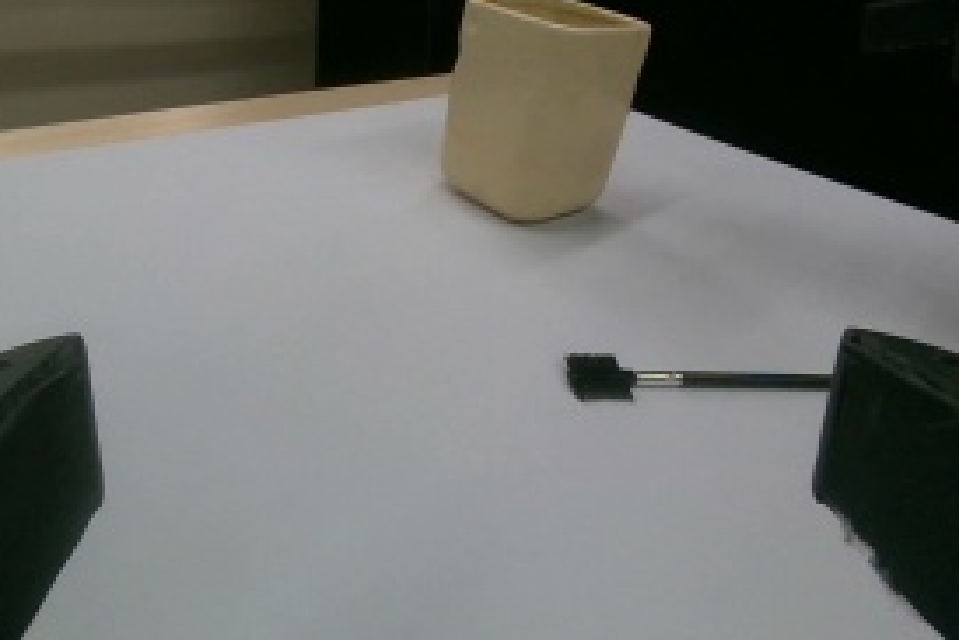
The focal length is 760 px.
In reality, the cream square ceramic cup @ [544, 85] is 0.098 metres wide.
